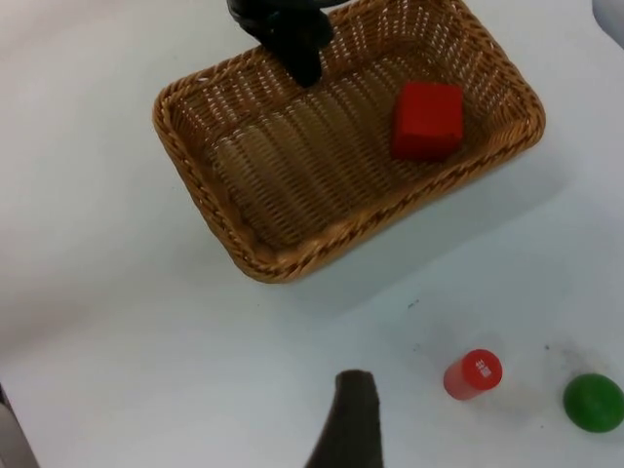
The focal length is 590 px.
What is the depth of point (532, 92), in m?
0.510
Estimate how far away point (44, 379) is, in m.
0.469
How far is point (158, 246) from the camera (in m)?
0.514
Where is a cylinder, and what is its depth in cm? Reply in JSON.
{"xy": [473, 372], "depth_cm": 42.3}
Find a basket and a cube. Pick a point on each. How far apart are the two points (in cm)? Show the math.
Basket: pixel (196, 166), depth ≈ 47.2 cm
Cube: pixel (428, 119), depth ≈ 49.0 cm
Difference across the image ≈ 19.2 cm
Depth difference = 49.0 - 47.2 = 1.8 cm
Distance = √(difference across the image² + depth difference²) = √(19.2² + 1.8²) = 19.3 cm
